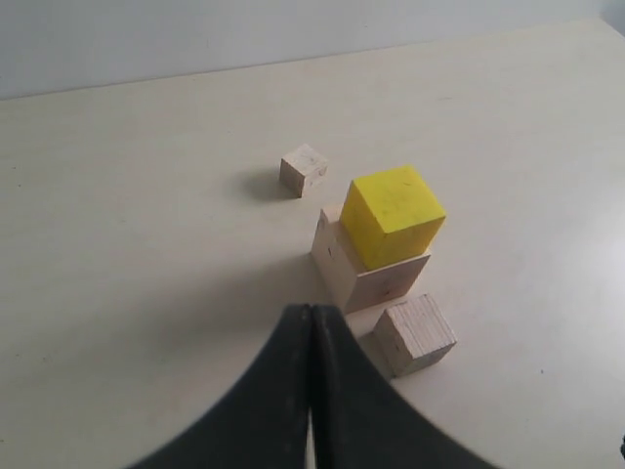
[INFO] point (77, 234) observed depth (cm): 49.8
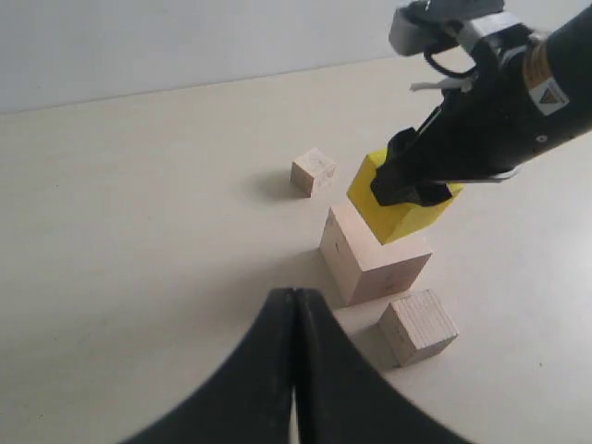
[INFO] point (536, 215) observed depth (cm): 59.8
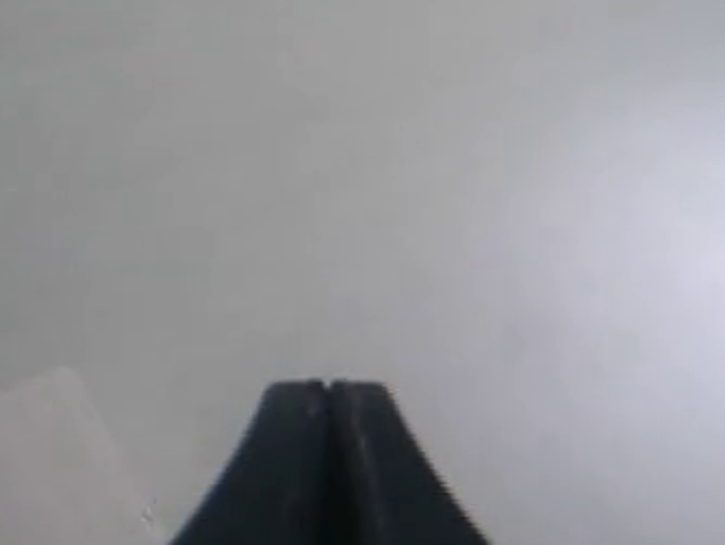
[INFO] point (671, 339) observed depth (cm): 59.3
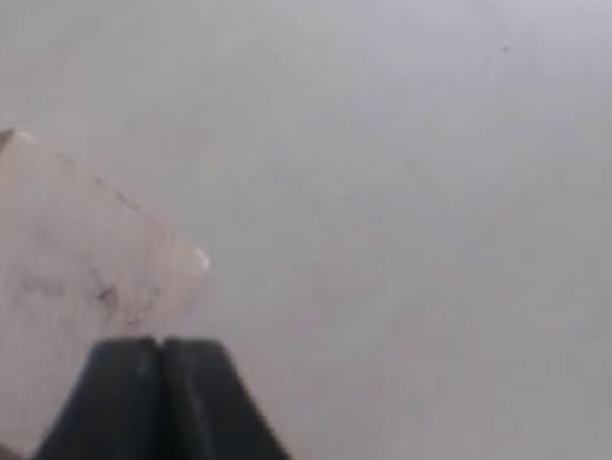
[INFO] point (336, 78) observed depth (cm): 25.6
